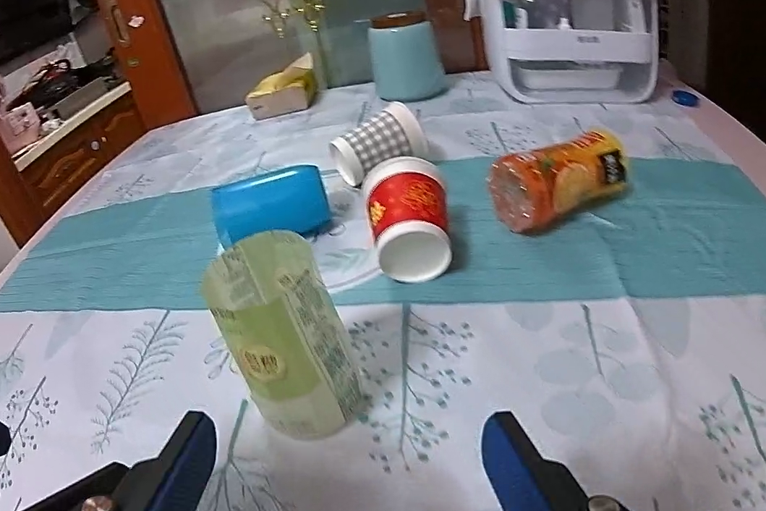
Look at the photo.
Which way, left or right, would the blue cup seen at column 288, row 197 travel in the picture if someone kicked it straight at the red paper cup seen at column 405, row 194? -> right
Reading this photo left to right like a line of text, which comes first, the blue cup seen at column 288, row 197 or the red paper cup seen at column 405, row 194? -> the blue cup
